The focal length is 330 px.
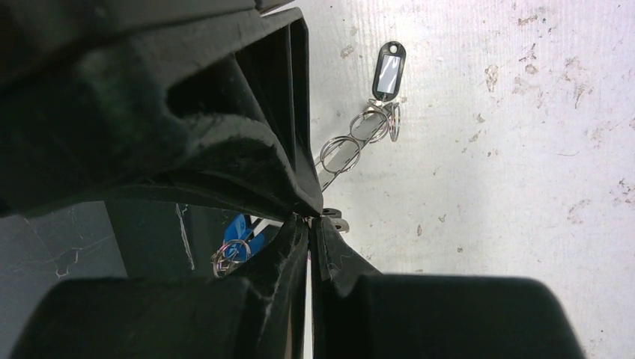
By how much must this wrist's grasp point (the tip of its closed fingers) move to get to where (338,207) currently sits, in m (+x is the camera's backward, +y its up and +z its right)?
(-0.155, -0.008, 0.024)

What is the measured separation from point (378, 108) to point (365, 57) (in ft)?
0.14

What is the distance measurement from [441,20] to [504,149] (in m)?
0.12

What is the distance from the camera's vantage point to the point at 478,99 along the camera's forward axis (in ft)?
0.90

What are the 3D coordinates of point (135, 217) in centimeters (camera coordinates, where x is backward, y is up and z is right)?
(-31.3, -3.7, -17.4)

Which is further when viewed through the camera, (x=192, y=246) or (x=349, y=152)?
(x=192, y=246)

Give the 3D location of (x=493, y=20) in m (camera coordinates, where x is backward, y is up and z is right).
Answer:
(-0.260, 0.128, 0.144)

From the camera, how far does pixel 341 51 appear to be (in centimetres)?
27.0

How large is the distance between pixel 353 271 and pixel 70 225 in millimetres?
348

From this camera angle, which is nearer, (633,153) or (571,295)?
(633,153)

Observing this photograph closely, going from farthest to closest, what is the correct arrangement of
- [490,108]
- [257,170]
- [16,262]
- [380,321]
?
1. [16,262]
2. [490,108]
3. [257,170]
4. [380,321]

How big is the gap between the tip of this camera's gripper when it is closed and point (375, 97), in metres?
0.17

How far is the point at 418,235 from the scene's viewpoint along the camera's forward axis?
30.8 cm

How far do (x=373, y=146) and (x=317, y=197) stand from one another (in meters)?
0.16

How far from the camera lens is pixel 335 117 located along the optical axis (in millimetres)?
284

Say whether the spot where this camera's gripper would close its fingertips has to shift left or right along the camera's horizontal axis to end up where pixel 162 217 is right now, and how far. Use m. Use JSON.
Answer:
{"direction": "left", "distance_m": 0.144}

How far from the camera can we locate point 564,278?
1.033ft

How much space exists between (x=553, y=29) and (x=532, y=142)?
9.2cm

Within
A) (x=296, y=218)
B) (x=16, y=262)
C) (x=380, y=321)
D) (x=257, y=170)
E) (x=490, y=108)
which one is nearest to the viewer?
(x=380, y=321)

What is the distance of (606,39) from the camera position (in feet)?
0.85

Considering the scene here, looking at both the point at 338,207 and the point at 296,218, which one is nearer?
the point at 296,218

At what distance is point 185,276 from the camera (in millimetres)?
328

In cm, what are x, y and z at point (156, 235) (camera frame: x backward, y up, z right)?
(-31.7, -5.5, -15.5)

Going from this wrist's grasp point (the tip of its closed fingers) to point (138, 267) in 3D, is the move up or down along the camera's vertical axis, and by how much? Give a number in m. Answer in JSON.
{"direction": "down", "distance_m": 0.072}

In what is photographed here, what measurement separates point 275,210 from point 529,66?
0.865 ft

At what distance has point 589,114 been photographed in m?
0.28

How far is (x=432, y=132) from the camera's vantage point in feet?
0.93
